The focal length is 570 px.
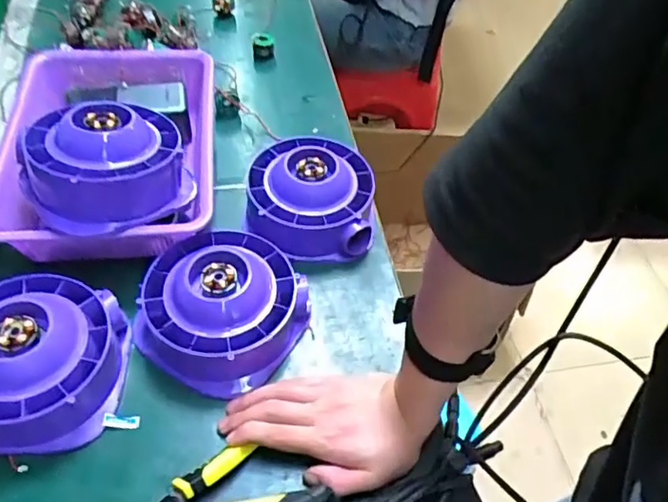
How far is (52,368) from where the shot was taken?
42.6cm

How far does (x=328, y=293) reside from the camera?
21.41 inches

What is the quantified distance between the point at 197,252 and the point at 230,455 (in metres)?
0.174

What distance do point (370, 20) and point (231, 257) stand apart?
0.733m

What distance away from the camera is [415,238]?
1585 millimetres

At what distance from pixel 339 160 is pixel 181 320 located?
227 millimetres

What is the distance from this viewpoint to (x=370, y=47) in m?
1.124

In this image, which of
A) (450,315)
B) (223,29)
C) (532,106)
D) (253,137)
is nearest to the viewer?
(532,106)

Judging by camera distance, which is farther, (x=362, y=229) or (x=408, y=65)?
(x=408, y=65)

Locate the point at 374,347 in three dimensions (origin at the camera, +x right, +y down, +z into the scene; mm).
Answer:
(36, 87, 511)

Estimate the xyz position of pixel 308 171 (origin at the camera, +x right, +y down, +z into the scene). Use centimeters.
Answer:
(-2.4, -7.7, 55.3)

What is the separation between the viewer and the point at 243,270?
48.3cm

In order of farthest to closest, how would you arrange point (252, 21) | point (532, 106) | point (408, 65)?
1. point (408, 65)
2. point (252, 21)
3. point (532, 106)

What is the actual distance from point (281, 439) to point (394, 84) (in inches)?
40.34

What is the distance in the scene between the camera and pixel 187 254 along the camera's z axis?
50.0cm

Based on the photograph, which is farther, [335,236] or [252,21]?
[252,21]

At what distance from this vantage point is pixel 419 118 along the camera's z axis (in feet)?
4.870

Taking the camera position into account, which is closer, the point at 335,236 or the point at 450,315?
the point at 450,315

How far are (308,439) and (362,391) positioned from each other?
6.0 centimetres

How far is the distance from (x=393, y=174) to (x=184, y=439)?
101.5 cm

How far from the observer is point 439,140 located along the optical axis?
132.2 cm

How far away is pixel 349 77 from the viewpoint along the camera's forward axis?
49.03 inches

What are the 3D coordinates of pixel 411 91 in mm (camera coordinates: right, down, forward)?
(181, -372, 1335)
